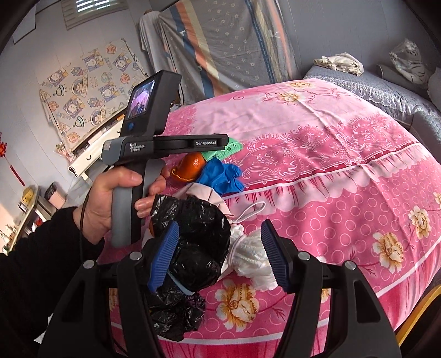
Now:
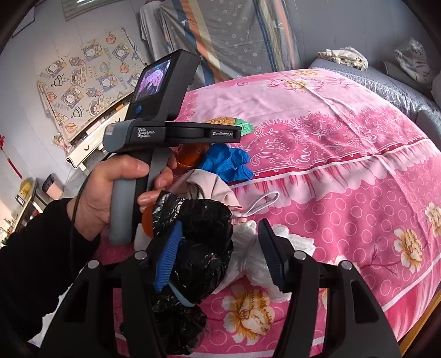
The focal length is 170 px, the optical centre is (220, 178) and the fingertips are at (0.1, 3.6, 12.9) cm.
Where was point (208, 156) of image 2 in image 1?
[205, 171]
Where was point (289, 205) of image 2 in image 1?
[274, 213]
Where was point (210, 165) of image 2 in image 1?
[206, 179]
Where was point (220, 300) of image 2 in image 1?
[213, 292]
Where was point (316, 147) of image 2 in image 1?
[302, 160]
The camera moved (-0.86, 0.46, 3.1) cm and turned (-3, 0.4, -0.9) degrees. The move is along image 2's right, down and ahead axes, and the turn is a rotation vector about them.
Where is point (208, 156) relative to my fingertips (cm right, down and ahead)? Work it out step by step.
Match in image 1: (205, 171)
Lens distortion: small
With the camera's turn undone = (205, 171) rotated by (3, -0.4, 0.9) degrees = (204, 162)
Parallax in y = 162 - 156 = 6 px, too small to triangulate
Estimated depth: about 21.1 cm
Right of the camera = (x - centre x) * depth / focal length = (208 - 220) * 21.1 / 170 = -1.5 cm
Down from the camera = (y - centre y) * depth / focal length = (156 - 178) * 21.1 / 170 = -2.7 cm
From the fingertips = (right, down, depth) - fingertips = (-1.5, -2.7, 21.1) - (0.1, 3.6, 12.9) = (-1.6, -6.3, 8.2) cm
Between the fingers? no
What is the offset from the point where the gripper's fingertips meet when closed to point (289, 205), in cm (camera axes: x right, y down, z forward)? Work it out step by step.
Match in image 1: (274, 213)
Lens distortion: too large to triangulate
Estimated depth: about 16.3 cm
Right of the camera: about 7.0 cm
Down from the camera: about 2.8 cm
From the fingertips = (right, down, depth) - fingertips = (7.0, 2.8, 16.3) - (0.1, 3.6, 12.9) = (6.9, -0.8, 3.4) cm
Between the fingers? no
